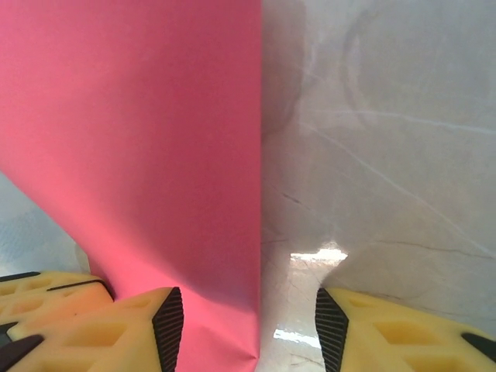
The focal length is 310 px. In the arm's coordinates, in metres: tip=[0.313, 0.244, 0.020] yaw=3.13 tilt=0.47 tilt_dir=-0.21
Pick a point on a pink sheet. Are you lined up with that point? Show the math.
Pink sheet: pixel (129, 98)
Spot straight below the gripper: (258, 289)
Error right in the image ≈ -0.040 m
Error up in the image ≈ 0.060 m
Image right, in the arm's axes = (cos(yaw), sin(yaw)) = (cos(3.13), sin(3.13)) = (-1.000, 0.012)
Image up, in the arm's axes = (-sin(yaw), cos(yaw)) = (-0.012, -1.000)
Move = error right × image right + error up × image up = -0.040 × (-1.000, 0.012) + 0.060 × (-0.012, -1.000) = (0.039, -0.060) m
Target = tip + move = (0.313, 0.244) + (0.039, -0.060) = (0.352, 0.184) m
Length of the move = √(0.039² + (-0.060)²) = 0.072 m
Lined up (within 0.02 m)? 0.072 ≥ 0.02, so no
